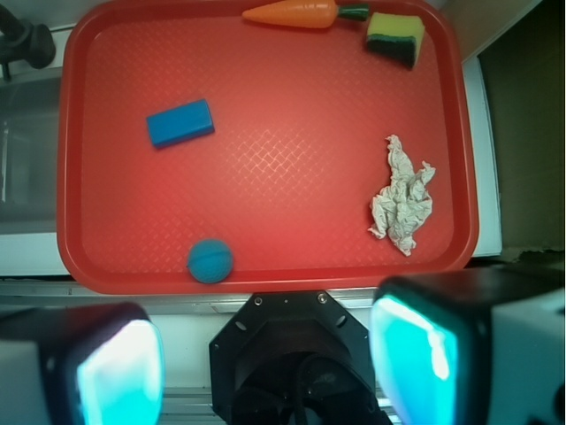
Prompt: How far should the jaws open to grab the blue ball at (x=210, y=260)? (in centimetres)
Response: 4

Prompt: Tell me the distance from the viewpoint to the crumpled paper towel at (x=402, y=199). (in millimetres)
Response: 278

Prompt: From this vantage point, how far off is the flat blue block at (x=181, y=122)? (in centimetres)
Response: 29

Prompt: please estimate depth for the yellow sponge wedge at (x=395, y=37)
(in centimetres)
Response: 29

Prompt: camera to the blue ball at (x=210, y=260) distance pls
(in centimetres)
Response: 27

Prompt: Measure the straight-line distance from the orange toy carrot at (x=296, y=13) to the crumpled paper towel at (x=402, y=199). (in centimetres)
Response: 22

